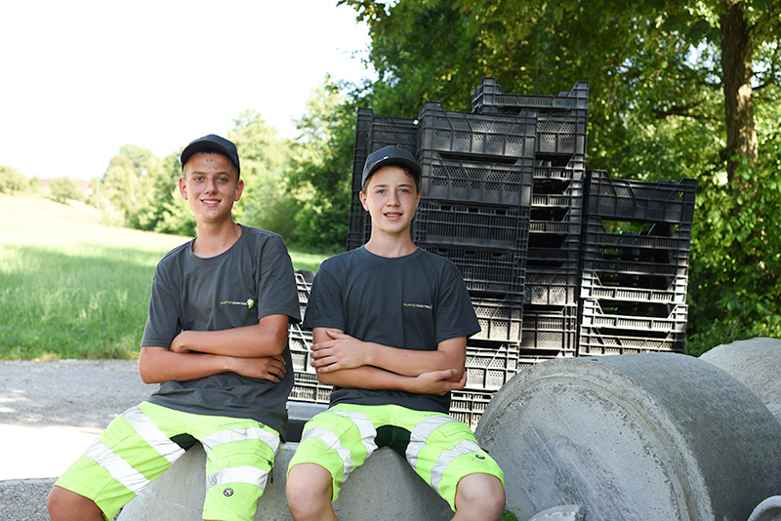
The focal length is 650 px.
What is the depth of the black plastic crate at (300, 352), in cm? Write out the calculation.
Edges: (299, 324), (303, 372)
Physical size ≈ 35.3 cm
Size in the image = sqrt((303 - 299)^2 + (372 - 324)^2) = 48 px
Depth = focal length * physical size / size in the image = 650 * 35.3 / 48 = 478.0 cm
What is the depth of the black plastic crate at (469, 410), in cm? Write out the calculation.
Edges: (491, 392), (471, 430)
Physical size ≈ 30.8 cm
Size in the image = sqrt((491 - 471)^2 + (430 - 392)^2) = 43 px
Depth = focal length * physical size / size in the image = 650 * 30.8 / 43 = 465.6 cm
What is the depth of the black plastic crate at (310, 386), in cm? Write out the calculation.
Edges: (292, 386), (332, 391)
Physical size ≈ 28.6 cm
Size in the image = sqrt((332 - 292)^2 + (391 - 386)^2) = 40 px
Depth = focal length * physical size / size in the image = 650 * 28.6 / 40 = 464.8 cm
